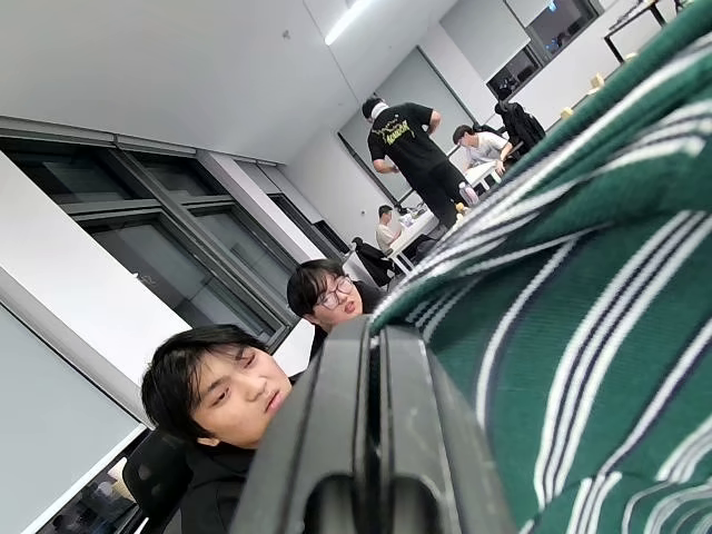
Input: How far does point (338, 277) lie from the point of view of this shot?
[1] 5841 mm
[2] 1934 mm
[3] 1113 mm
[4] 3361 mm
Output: [3] 1113 mm
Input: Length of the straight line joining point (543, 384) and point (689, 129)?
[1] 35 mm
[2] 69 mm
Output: [2] 69 mm
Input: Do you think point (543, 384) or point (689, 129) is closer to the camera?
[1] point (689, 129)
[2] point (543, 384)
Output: [1] point (689, 129)
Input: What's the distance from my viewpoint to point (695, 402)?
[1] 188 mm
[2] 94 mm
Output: [2] 94 mm
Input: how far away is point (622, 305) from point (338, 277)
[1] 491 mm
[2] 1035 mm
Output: [2] 1035 mm
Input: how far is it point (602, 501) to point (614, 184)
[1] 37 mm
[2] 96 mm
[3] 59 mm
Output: [2] 96 mm
